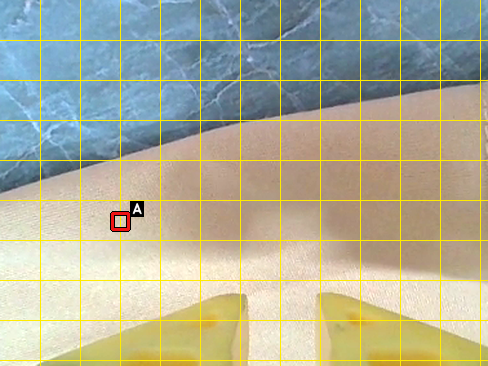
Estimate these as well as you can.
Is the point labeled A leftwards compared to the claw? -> Yes.
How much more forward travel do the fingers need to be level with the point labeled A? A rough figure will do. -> 15 mm.
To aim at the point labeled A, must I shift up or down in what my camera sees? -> Up.
